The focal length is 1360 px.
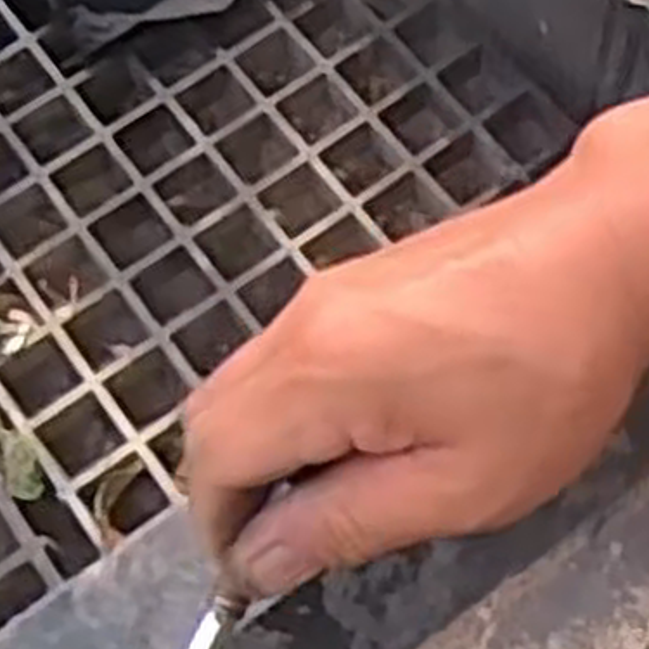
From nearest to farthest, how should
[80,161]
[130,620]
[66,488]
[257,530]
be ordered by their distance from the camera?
[257,530] → [130,620] → [66,488] → [80,161]

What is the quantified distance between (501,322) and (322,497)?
2.73 inches

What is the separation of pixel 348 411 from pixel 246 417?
28 mm

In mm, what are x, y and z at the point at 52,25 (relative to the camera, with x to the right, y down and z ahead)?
(-150, -166, 762)

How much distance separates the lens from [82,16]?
754 mm

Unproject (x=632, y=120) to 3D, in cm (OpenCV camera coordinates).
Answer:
(8.5, -5.6, 36.8)

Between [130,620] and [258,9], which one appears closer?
[130,620]

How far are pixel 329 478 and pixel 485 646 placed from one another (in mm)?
209

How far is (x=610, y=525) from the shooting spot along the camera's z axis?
567 mm

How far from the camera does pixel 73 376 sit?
2.267 feet

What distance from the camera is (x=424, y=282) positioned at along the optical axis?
0.356 meters

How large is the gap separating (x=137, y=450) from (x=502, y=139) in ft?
0.842

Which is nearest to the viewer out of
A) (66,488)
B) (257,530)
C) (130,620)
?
(257,530)

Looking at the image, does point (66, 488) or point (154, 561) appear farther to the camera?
point (66, 488)

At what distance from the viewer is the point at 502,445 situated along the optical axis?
13.64 inches

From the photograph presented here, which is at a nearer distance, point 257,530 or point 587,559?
point 257,530

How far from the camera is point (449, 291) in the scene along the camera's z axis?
352 mm

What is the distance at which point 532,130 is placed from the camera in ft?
2.399

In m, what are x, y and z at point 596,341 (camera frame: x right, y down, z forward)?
(0.069, 0.004, 0.343)

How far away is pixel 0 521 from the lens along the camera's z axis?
0.659m

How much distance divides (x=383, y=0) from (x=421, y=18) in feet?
0.092

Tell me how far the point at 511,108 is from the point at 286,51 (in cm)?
14.1

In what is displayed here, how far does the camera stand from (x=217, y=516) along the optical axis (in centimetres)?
38.0
